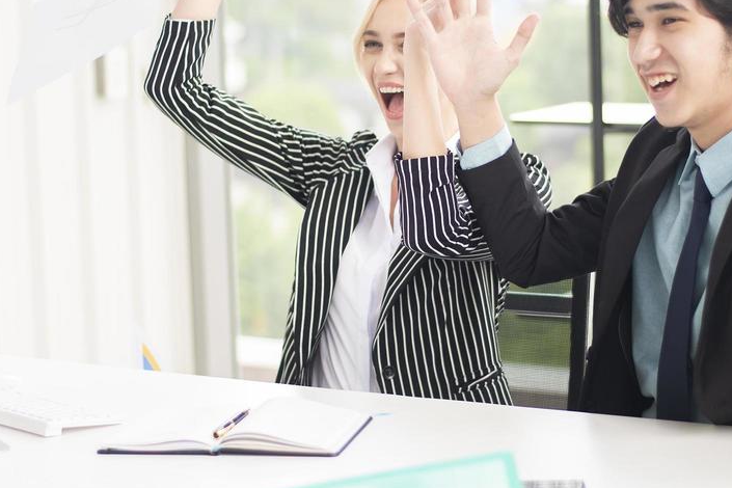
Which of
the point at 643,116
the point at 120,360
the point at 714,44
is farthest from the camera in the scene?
the point at 120,360

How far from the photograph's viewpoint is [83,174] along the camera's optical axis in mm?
4368

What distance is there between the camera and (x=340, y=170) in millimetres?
2727

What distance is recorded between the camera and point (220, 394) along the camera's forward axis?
238 centimetres

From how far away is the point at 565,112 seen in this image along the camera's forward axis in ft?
12.7

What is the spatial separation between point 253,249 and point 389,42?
6.82ft

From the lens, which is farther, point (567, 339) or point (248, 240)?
point (248, 240)

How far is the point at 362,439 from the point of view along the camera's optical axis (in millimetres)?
2084

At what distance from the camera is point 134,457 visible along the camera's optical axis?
2063 millimetres

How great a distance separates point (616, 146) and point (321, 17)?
975mm

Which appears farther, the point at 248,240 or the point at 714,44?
the point at 248,240

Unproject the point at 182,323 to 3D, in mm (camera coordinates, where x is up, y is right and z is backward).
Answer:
(-231, -535, -4746)

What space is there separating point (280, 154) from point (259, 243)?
6.42ft

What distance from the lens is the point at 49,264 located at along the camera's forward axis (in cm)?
430

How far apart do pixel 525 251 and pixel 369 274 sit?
1.13 ft

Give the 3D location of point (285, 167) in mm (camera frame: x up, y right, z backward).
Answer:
(132, -140, -2793)

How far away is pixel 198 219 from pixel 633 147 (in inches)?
96.5

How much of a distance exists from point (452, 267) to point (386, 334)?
0.15m

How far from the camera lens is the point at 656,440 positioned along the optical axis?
2.02 m

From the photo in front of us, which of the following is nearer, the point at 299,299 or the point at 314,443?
the point at 314,443

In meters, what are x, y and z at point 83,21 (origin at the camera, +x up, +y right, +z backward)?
(0.30, -0.38, -2.21)

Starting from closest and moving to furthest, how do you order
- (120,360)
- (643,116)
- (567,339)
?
(567,339) < (643,116) < (120,360)

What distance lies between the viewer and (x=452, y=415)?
7.21 ft
